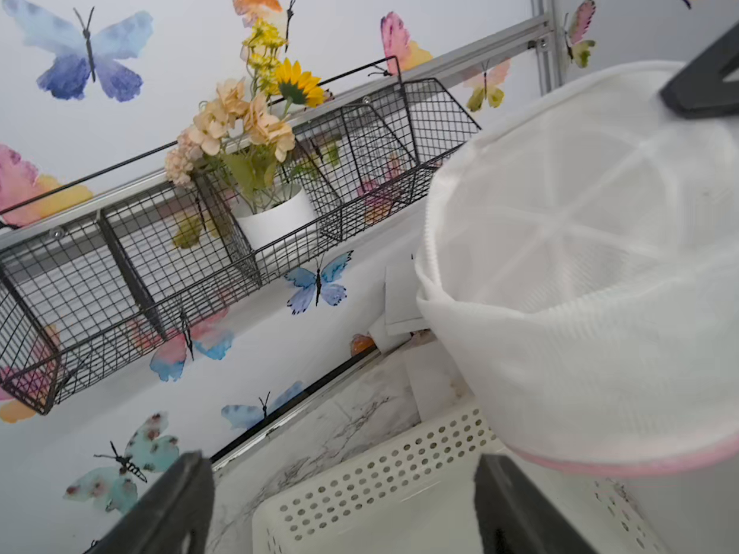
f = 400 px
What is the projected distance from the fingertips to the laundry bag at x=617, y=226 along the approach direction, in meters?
0.082 meters.
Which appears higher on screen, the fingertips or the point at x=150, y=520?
The fingertips are higher in the camera image.
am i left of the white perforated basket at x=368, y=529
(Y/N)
Y
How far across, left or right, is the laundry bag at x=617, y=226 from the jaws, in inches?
About 4.3 inches to the right.
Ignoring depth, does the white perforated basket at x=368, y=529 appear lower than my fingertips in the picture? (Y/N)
Y.
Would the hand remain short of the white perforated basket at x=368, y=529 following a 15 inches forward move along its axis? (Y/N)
N
